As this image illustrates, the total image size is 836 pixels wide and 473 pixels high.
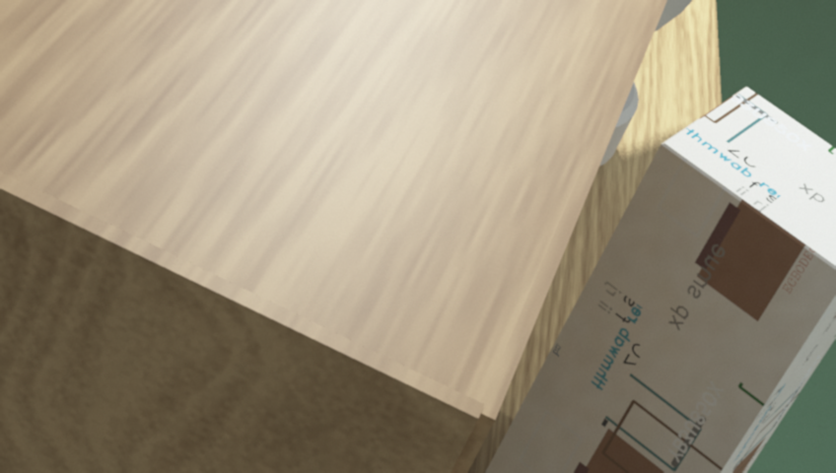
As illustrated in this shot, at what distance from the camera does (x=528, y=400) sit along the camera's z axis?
0.703 m

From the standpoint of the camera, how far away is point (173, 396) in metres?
0.430

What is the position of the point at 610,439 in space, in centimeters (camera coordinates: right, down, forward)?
(7.0, 7.4, 68.6)

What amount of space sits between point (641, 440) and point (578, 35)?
19.0 cm

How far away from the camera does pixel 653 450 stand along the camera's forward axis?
0.677 m

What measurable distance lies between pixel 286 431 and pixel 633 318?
0.258m

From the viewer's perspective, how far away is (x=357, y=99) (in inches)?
19.05

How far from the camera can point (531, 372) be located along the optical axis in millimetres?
821

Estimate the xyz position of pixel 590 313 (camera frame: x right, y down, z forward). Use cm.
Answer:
(6.1, 2.8, 67.1)

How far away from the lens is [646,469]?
682 millimetres

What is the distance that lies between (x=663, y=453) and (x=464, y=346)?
0.267m

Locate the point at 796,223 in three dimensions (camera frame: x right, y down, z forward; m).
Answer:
(0.124, -0.004, 0.619)

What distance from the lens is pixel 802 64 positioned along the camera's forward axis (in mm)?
2721

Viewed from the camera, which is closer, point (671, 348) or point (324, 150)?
point (324, 150)

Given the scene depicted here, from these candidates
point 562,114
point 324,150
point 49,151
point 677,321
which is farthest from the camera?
point 677,321

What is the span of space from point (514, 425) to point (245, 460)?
288mm

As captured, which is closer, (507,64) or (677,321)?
(507,64)

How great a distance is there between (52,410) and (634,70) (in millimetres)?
199

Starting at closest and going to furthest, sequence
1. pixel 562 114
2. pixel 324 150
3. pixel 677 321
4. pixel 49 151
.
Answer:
1. pixel 49 151
2. pixel 324 150
3. pixel 562 114
4. pixel 677 321

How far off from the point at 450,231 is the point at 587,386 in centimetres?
24.2

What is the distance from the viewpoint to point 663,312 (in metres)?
0.652

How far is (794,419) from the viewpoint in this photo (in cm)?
209.4
